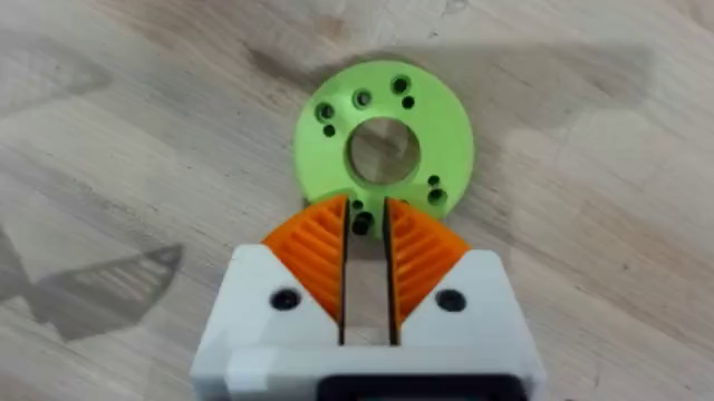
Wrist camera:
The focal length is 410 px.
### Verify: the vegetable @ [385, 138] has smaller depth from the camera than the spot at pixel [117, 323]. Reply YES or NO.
YES.

